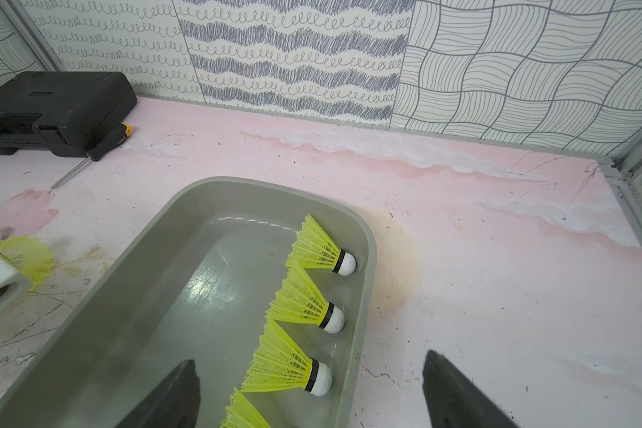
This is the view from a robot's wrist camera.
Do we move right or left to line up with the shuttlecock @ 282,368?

left

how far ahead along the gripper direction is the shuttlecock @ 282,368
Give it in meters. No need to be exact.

0.09 meters

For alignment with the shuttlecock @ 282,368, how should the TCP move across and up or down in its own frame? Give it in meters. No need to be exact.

0.02 meters left / 0.12 meters down

